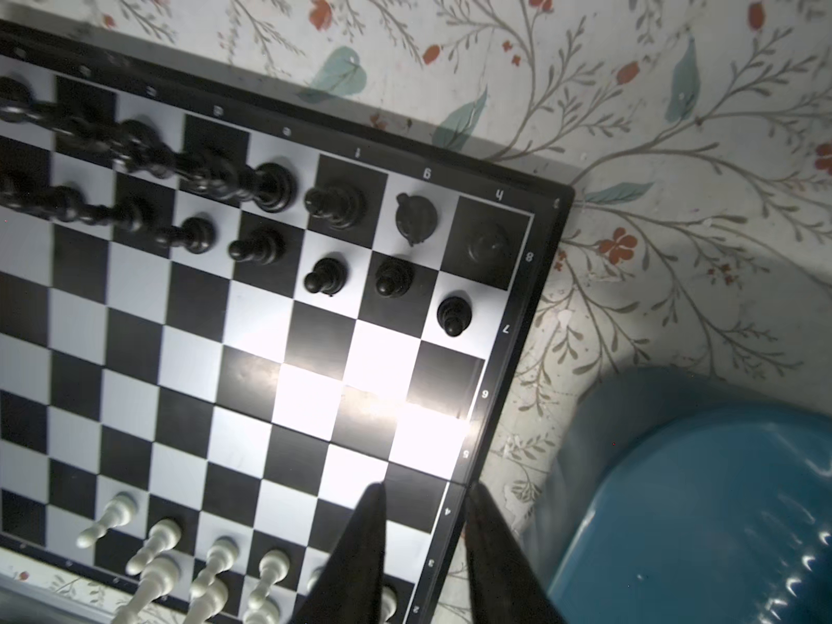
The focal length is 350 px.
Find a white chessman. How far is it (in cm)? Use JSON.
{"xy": [120, 508], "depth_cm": 19.6}
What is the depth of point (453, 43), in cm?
15.3
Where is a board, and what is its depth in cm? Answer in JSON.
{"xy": [204, 388], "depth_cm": 18.1}
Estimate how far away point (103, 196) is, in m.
0.17
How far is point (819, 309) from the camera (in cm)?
16.0
